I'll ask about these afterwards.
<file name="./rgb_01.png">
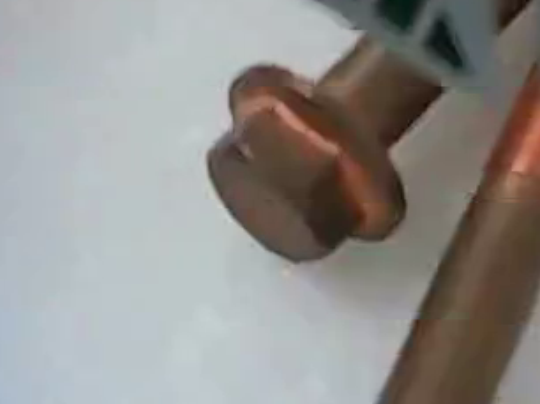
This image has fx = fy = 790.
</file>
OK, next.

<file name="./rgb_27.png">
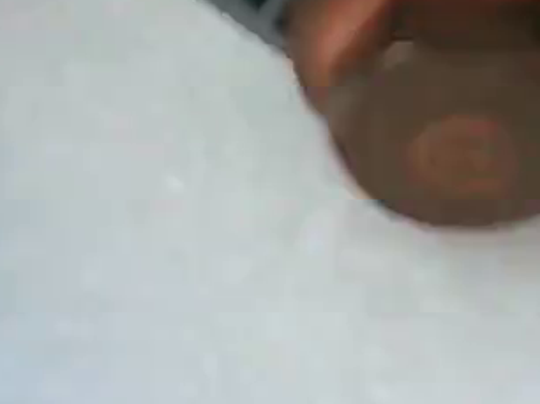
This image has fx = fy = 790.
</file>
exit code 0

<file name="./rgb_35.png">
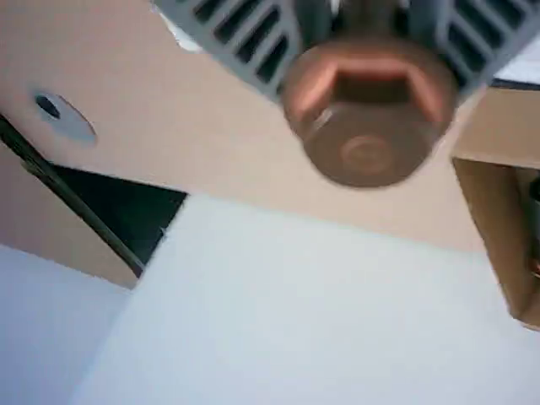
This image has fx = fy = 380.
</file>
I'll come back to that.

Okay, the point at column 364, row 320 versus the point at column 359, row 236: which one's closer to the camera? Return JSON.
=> {"answer": "point at column 364, row 320"}
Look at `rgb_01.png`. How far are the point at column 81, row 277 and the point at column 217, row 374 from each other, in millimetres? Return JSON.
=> {"answer_mm": 44}
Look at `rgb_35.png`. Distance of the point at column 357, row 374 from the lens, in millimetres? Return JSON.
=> {"answer_mm": 356}
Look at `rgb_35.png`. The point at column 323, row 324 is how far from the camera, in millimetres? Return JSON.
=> {"answer_mm": 388}
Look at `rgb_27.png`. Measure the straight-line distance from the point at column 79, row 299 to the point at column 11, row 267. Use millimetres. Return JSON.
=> {"answer_mm": 13}
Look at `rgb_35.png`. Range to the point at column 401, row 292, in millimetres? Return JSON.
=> {"answer_mm": 401}
